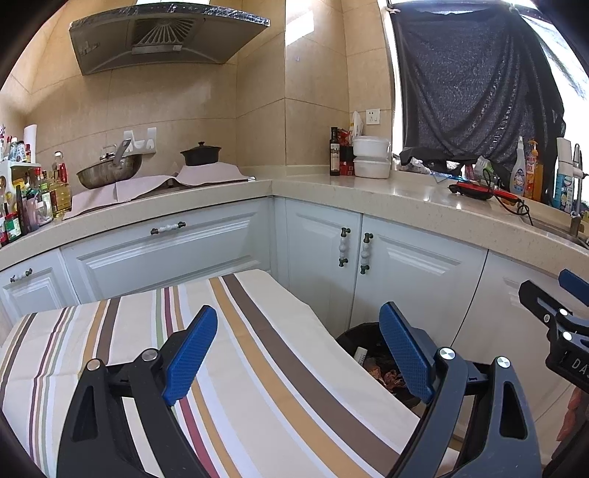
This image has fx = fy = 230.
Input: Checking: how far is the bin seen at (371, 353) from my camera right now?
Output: 0.591m
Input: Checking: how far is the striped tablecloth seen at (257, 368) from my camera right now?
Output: 0.268m
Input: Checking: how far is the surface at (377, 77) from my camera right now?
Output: 0.889m
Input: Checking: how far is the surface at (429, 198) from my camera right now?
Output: 0.470m
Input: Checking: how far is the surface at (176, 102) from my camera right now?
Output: 0.918m
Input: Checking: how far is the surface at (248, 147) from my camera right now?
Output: 1.152m
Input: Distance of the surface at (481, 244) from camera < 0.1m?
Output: No
